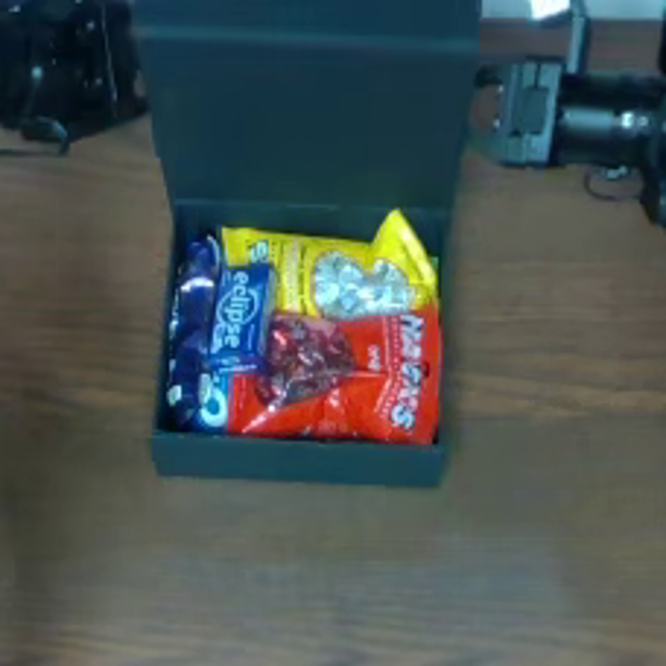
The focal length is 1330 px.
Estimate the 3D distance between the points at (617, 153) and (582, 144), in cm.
2.2
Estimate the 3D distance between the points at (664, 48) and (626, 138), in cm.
5.7
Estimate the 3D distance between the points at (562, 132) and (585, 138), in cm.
1.5
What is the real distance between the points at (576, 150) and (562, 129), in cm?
1.6
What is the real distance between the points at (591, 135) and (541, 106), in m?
0.044
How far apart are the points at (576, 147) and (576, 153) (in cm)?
0.5
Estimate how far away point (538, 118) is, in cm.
84.2
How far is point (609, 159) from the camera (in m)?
0.827
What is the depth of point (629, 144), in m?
0.815
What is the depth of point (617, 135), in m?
0.814
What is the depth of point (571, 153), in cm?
83.1
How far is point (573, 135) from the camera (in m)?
0.821
